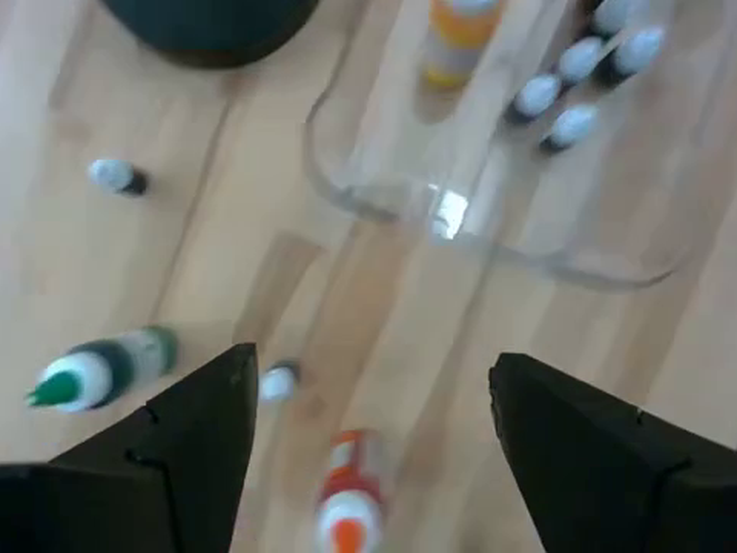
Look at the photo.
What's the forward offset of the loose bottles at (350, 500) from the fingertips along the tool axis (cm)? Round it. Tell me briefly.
The approach-axis offset between the TCP and the loose bottles at (350, 500) is 9 cm.
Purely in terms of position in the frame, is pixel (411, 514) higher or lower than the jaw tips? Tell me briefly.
In the frame, pixel (411, 514) appears lower than the jaw tips.
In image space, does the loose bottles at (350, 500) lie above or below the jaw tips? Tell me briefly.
The loose bottles at (350, 500) appears below the jaw tips in the photo.
